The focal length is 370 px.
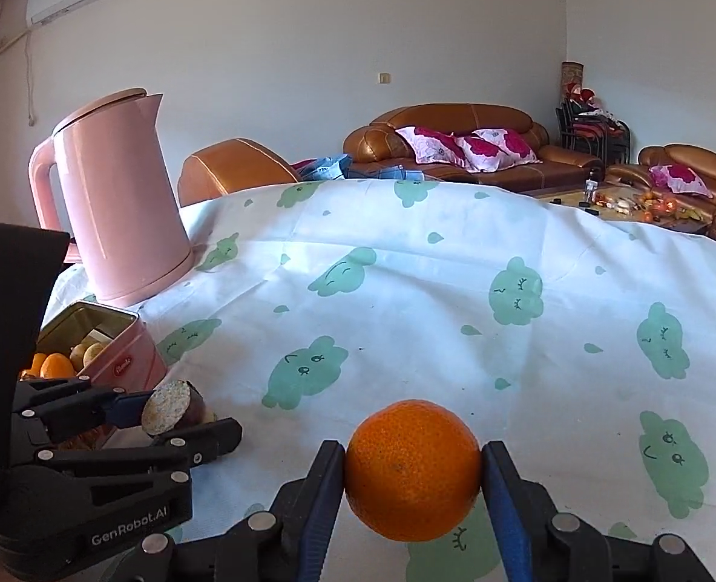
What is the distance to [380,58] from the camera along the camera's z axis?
2500 mm

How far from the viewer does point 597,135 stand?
9.498 feet

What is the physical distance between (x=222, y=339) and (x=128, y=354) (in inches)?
2.97

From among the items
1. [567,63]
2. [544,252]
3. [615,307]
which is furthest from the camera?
[567,63]

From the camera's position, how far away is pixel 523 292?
267 mm

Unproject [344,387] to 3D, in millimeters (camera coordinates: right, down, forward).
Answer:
(-8, 55, 207)

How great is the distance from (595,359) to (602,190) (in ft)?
6.242

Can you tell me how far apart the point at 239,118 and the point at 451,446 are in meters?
2.597

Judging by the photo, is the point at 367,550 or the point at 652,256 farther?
the point at 652,256

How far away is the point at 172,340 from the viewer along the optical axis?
0.276 metres

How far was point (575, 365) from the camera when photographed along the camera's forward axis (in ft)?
0.644

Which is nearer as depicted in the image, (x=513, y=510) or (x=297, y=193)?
(x=513, y=510)

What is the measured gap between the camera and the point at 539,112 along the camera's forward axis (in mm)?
3390

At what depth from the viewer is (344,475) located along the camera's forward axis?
0.106 metres

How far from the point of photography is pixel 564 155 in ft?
9.178

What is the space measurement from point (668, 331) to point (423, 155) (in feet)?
7.293

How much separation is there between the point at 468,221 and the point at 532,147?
10.565 ft

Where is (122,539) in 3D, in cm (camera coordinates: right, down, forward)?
(-7.9, 7.2, 8.0)

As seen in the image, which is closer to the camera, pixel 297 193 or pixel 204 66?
pixel 297 193

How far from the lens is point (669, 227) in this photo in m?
1.300

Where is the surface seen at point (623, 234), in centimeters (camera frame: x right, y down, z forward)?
(21.3, -5.6, 24.7)

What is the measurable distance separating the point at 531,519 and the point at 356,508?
0.187 feet

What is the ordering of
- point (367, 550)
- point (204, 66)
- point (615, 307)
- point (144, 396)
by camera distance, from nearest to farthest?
point (367, 550) → point (144, 396) → point (615, 307) → point (204, 66)
